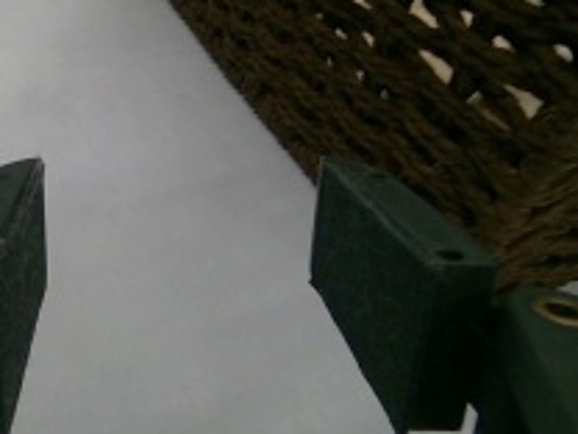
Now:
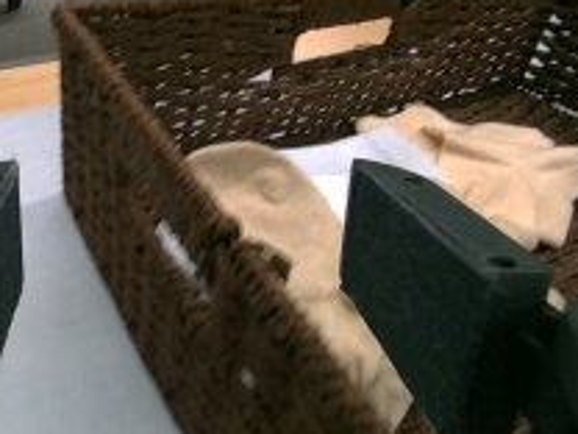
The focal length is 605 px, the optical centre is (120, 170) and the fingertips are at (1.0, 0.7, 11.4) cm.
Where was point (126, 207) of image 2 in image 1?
out of view
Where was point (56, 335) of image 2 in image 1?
[128, 55]
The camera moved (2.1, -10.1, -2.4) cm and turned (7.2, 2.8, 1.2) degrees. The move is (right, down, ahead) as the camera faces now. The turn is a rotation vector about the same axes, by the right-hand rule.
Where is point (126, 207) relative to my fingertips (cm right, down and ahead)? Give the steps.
In image 1: out of view, so can't triangulate
Depth ≈ 26.4 cm
Right of the camera = (x - centre x) × depth / focal length = (126 - 120) × 26.4 / 605 = 0.3 cm
Down from the camera = (y - centre y) × depth / focal length = (207 - 170) × 26.4 / 605 = 1.6 cm
Offset = (right, down, depth) - fingertips = (0.3, 1.6, 26.4) - (1.0, 0.7, 11.4) = (-0.7, 0.9, 15.0) cm
Between the fingers? no
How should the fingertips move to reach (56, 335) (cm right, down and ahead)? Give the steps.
In image 1: (128, 55)
Lens distortion: small
Without the rotation = (128, 55) rotated by (-7.2, -2.8, -1.2) degrees = (97, 132)
Shift in y = 132 - 335 = -203 px
Pixels from centre = 132 - 170 = -38 px
Depth = (focal length × move down - pixels from centre × move ahead) / shift = (605 × (-10.1) - (-38) × (-2.4)) / (-203) = (-6110.5 - 91.2) / (-203) = -6201.7 / (-203) = 30.6 cm
Right of the camera = (x - centre x) × depth / focal length = (56 - 120) × 30.6 / 605 = -3.2 cm
Down from the camera = (y - centre y) × depth / focal length = (335 - 170) × 30.6 / 605 = 8.3 cm
Offset = (right, down, depth) - fingertips = (-3.2, 8.3, 30.6) - (1.0, 0.7, 11.4) = (-4.2, 7.6, 19.2) cm
Between the fingers? no
